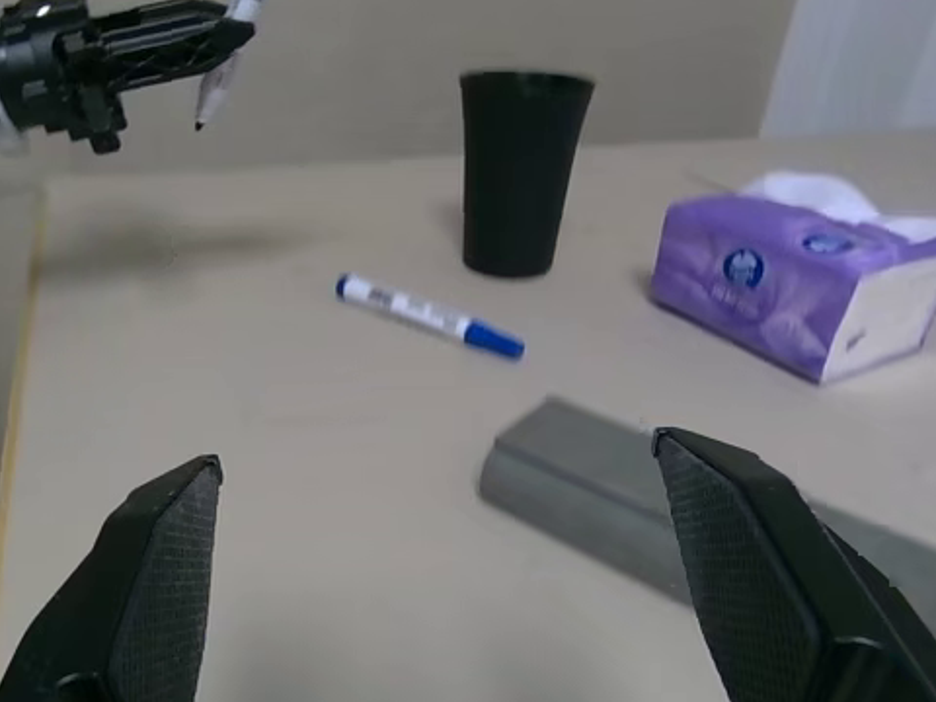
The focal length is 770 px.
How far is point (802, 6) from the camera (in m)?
1.151
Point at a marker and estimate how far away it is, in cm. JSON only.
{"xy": [410, 309], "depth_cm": 43.7}
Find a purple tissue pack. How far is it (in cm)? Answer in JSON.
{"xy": [833, 299], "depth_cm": 36.7}
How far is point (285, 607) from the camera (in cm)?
25.8
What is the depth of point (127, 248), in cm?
53.6
